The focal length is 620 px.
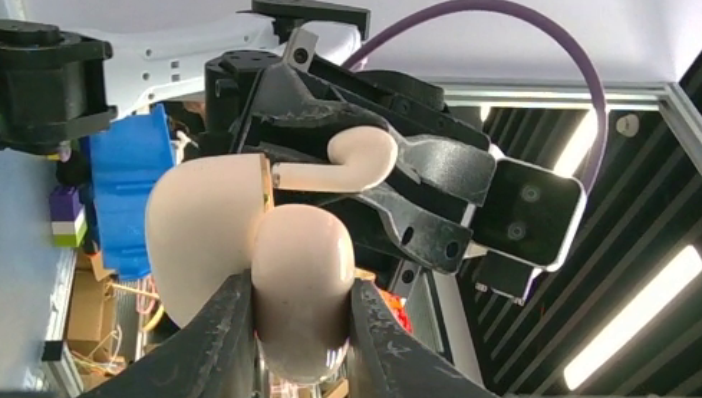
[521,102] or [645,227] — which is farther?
[645,227]

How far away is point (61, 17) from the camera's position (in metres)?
0.756

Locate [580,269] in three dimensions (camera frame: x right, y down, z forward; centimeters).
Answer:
(132.6, 41.0, 367.6)

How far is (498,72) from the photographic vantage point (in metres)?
0.944

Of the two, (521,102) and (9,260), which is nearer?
(9,260)

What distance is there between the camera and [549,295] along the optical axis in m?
3.969

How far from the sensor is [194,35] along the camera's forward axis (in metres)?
0.512

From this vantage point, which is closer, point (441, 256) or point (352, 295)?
point (352, 295)

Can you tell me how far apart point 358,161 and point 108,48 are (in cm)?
33.9

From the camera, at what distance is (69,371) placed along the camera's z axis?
81.9cm

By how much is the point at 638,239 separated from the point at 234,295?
358.4 cm

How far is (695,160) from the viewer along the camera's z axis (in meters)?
0.944

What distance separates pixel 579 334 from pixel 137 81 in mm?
3682

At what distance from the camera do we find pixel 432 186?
9.19 inches

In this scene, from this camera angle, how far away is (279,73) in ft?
0.670

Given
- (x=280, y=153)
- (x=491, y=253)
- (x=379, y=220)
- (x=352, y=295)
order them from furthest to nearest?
(x=491, y=253), (x=379, y=220), (x=280, y=153), (x=352, y=295)

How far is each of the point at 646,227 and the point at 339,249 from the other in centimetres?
352.1

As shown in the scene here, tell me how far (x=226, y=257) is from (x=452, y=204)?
132mm

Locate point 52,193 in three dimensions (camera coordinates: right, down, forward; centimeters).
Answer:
(-41.1, -0.8, 81.9)

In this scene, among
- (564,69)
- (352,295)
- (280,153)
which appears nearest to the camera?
(352,295)

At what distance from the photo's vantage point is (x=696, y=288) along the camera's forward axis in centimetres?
300.7

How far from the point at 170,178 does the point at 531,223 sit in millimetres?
187

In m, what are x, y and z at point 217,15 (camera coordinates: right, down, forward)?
(-0.174, -0.238, 0.792)
